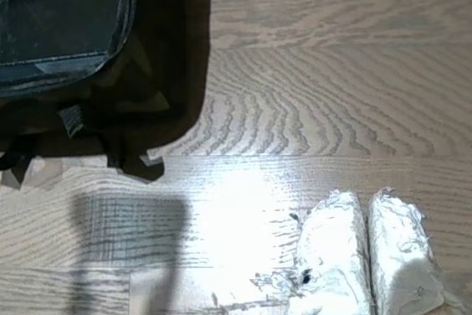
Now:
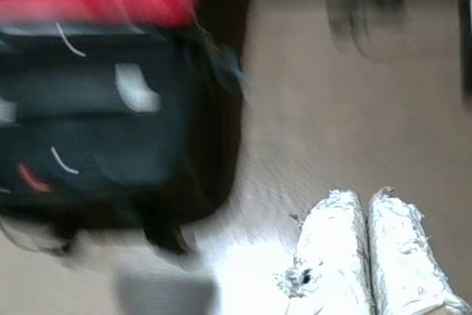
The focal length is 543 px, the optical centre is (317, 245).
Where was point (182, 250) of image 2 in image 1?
[141, 160]
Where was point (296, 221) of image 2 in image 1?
[269, 122]
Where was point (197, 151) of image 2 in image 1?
[144, 33]
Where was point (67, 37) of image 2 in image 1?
out of view
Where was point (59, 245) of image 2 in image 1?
out of view
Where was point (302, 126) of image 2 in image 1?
[272, 10]
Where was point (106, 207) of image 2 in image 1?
[40, 107]
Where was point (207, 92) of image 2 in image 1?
out of view
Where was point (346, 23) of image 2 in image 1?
out of view
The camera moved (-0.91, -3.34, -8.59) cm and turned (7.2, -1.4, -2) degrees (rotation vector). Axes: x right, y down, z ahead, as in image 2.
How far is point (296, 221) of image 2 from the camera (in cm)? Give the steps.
Same point in image 1: (269, 122)
Lens distortion: small
Without the rotation = (269, 122) rotated by (-7.2, 1.4, 2) degrees = (286, 191)
Disparity in y = 191 - 221 = -30 px
Pixels from centre = 191 - 245 = -54 px
Depth = (focal length * move down - pixels from centre * move ahead) / disparity = (543 * (-3.34) - (-54) * (-8.59)) / (-30) = (-1813.62 - 463.86) / (-30) = -2277.48 / (-30) = 75.9 cm
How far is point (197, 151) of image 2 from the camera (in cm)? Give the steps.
Same point in image 1: (144, 33)
Lens distortion: small
Without the rotation = (144, 33) rotated by (-7.2, 1.4, 2) degrees = (171, 104)
Disparity in y = 104 - 151 = -47 px
Pixels from centre = 104 - 245 = -141 px
Depth = (focal length * move down - pixels from centre * move ahead) / disparity = (543 * (-3.34) - (-141) * (-8.59)) / (-47) = (-1813.62 - 1211.19) / (-47) = -3024.81 / (-47) = 64.4 cm
